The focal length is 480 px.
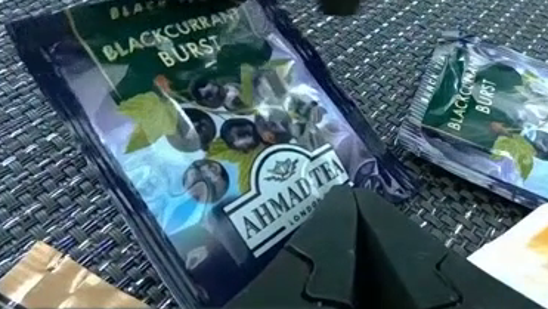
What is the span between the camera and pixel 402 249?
7.7cm

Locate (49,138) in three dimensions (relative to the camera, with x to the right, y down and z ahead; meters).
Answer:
(-0.091, -0.007, 0.202)

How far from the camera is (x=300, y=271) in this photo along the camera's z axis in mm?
71

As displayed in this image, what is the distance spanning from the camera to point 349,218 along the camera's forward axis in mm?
87

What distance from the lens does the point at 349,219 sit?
87mm

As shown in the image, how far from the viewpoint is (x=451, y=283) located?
0.205 ft

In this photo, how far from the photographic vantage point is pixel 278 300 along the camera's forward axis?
6.0 cm

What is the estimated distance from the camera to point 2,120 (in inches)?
8.11

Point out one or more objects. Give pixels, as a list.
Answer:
- dark blue Ahmad blackcurrant sachet (214, 127)

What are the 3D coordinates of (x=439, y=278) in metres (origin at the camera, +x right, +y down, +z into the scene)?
(0.023, 0.017, 0.064)

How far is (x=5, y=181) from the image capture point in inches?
7.49
